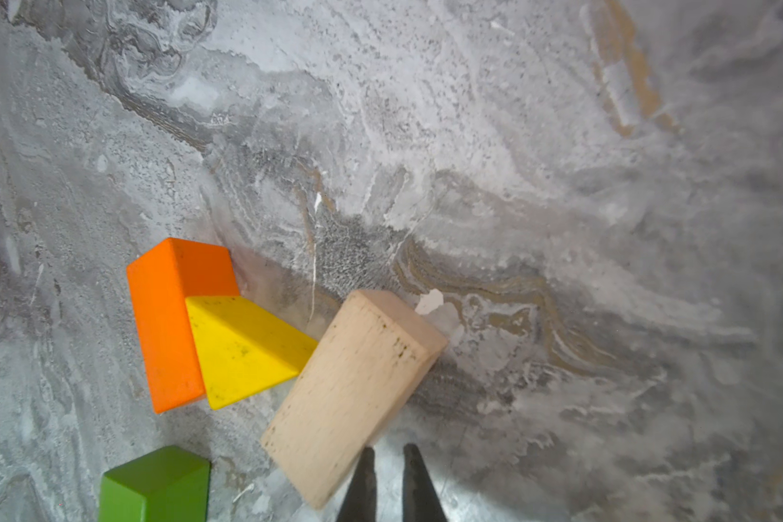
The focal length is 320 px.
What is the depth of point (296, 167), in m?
0.140
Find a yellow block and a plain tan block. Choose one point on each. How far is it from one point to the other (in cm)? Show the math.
Yellow block: pixel (253, 351), depth ~ 10.7 cm
Plain tan block: pixel (380, 347), depth ~ 9.1 cm
Offset in the image plane ~ 4.3 cm
Depth offset = 10.7 - 9.1 = 1.6 cm
Total distance = sqrt(offset in the image plane**2 + depth offset**2) = sqrt(4.3**2 + 1.6**2) = 4.6 cm
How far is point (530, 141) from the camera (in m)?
0.106
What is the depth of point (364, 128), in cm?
12.9
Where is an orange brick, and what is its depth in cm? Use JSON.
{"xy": [183, 269], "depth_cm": 12.6}
